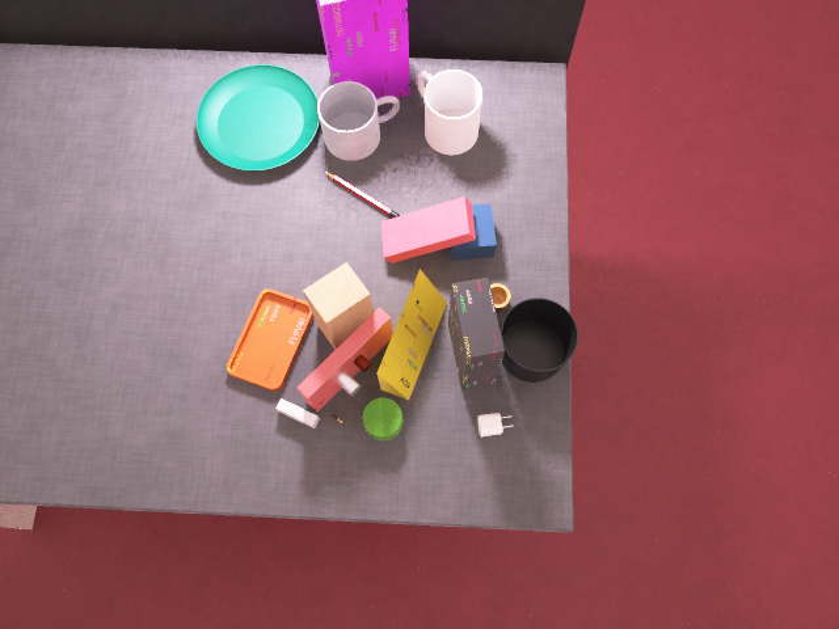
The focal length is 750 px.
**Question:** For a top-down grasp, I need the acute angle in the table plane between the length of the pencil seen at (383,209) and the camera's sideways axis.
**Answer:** 35°

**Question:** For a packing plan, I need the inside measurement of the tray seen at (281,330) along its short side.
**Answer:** 7.2 cm

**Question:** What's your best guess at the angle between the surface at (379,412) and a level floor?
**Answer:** 0°

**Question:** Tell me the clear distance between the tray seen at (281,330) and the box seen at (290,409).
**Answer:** 1.8 cm

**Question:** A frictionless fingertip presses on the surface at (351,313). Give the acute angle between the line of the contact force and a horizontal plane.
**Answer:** 1°

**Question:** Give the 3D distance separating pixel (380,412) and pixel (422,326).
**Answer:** 13.0 cm

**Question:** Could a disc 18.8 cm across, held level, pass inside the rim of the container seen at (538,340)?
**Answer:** no

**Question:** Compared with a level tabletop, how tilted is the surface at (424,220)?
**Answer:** 26°

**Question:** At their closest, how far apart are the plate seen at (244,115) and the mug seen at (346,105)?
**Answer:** 0.7 cm

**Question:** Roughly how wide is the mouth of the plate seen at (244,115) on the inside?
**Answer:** 18.5 cm

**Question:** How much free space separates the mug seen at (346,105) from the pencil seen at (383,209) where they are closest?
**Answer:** 3.1 cm

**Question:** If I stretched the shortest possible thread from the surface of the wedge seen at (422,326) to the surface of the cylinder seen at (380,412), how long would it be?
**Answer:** 1.4 cm

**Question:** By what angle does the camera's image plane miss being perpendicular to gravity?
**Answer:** 19°

